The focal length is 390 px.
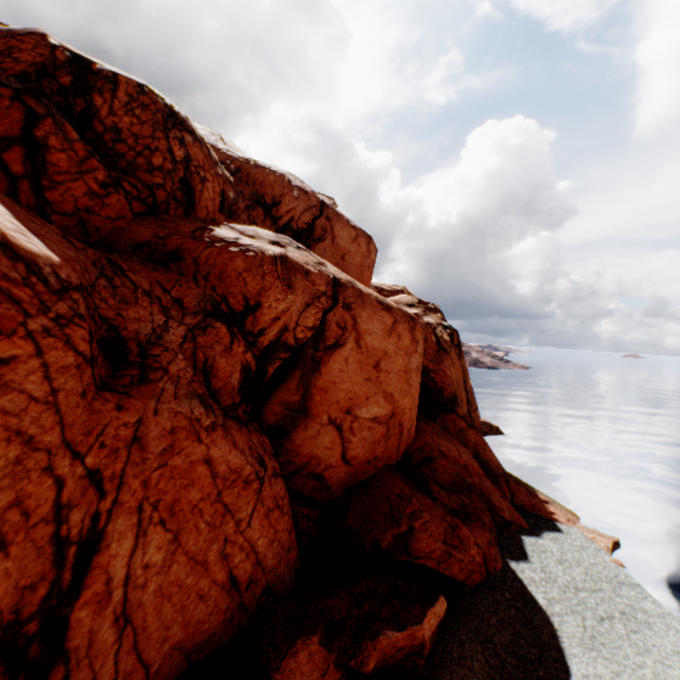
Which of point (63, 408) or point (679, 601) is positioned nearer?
point (63, 408)

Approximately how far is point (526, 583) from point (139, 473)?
16.8 metres

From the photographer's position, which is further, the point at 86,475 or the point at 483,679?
the point at 483,679

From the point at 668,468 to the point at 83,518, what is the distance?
2030 inches

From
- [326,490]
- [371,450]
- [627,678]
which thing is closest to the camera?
[627,678]

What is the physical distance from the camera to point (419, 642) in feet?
37.1

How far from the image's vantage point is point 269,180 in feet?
92.1

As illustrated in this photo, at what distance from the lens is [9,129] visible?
12.1 meters

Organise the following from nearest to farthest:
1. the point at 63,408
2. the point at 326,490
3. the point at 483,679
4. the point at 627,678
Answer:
the point at 63,408
the point at 483,679
the point at 627,678
the point at 326,490

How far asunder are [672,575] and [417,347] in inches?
715

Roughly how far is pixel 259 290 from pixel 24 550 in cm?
1046

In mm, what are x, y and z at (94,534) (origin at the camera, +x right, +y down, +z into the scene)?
(-5575, 4381, 8770)

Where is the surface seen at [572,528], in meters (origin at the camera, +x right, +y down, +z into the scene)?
(14.96, 12.11, 26.55)

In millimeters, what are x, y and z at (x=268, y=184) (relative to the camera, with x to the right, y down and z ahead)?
(-5353, -11580, 28070)

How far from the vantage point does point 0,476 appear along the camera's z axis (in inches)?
265

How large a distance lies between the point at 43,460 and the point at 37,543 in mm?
1626

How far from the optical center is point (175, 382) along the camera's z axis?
38.3ft

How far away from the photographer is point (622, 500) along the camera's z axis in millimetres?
32556

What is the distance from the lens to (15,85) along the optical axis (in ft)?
40.3

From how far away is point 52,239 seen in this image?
895cm

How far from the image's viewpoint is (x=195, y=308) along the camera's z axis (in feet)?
46.3

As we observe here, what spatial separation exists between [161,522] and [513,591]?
1474cm

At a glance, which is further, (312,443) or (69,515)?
(312,443)
